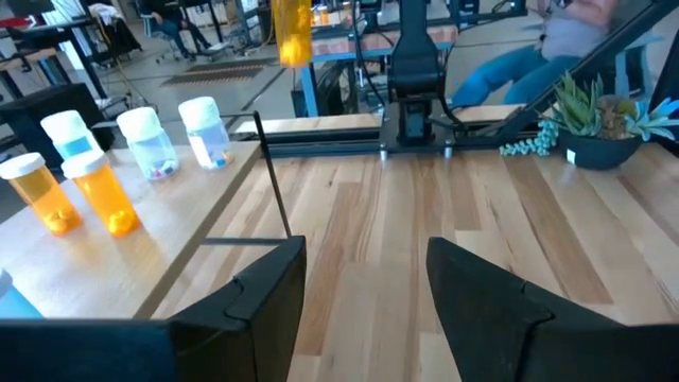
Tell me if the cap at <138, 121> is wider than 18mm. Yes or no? Yes.
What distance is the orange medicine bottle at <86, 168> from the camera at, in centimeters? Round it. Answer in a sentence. In camera coordinates, the orange medicine bottle at <86, 168> has a depth of 23cm.
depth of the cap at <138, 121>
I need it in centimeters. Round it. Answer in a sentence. The range from the camera to the cap at <138, 121> is 30cm.
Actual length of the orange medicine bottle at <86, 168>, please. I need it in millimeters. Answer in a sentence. Measured end to end, the orange medicine bottle at <86, 168> is approximately 66mm.
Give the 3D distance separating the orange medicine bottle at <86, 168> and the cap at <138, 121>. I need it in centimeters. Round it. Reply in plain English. Straight-line distance, the orange medicine bottle at <86, 168> to the cap at <138, 121>: 9cm.
